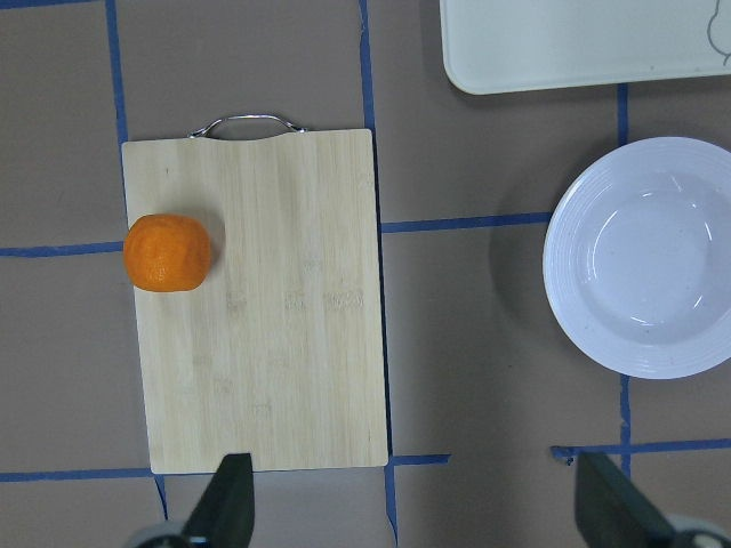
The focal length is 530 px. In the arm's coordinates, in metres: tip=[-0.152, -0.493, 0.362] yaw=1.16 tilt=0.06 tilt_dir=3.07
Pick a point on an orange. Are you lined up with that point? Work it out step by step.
Orange: pixel (166, 251)
Spot straight below the gripper: (391, 312)
Error right in the picture ~ -0.190 m
Error up in the picture ~ 0.065 m
Picture right, in the arm's axes = (cos(yaw), sin(yaw)) = (cos(1.16), sin(1.16)) = (0.399, 0.917)
Picture up, in the arm's axes = (-sin(yaw), cos(yaw)) = (-0.917, 0.399)
Move = error right * picture right + error up * picture up = -0.190 * (0.399, 0.917) + 0.065 * (-0.917, 0.399) = (-0.135, -0.148) m
Target = tip + move = (-0.152, -0.493) + (-0.135, -0.148) = (-0.287, -0.641) m
Distance to move = sqrt((-0.135)**2 + (-0.148)**2) = 0.200 m
Lined up (within 0.02 m)? 0.200 >= 0.02, so no
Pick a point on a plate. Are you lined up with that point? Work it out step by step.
Plate: pixel (637, 248)
Spot straight below the gripper: (391, 312)
Error right in the picture ~ 0.237 m
Error up in the picture ~ 0.060 m
Picture right, in the arm's axes = (cos(yaw), sin(yaw)) = (cos(1.16), sin(1.16)) = (0.399, 0.917)
Picture up, in the arm's axes = (-sin(yaw), cos(yaw)) = (-0.917, 0.399)
Move = error right * picture right + error up * picture up = 0.237 * (0.399, 0.917) + 0.060 * (-0.917, 0.399) = (0.040, 0.241) m
Target = tip + move = (-0.152, -0.493) + (0.040, 0.241) = (-0.112, -0.252) m
Distance to move = sqrt(0.040**2 + 0.241**2) = 0.244 m
Lined up (within 0.02 m)? 0.244 >= 0.02, so no
